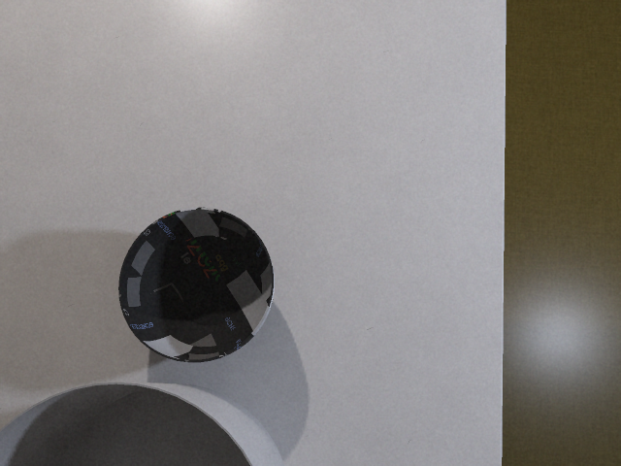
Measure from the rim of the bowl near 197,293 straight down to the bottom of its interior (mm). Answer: 57
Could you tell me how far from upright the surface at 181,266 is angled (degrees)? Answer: 53
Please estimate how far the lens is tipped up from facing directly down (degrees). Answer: 14
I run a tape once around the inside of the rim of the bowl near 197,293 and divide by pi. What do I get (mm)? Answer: 121
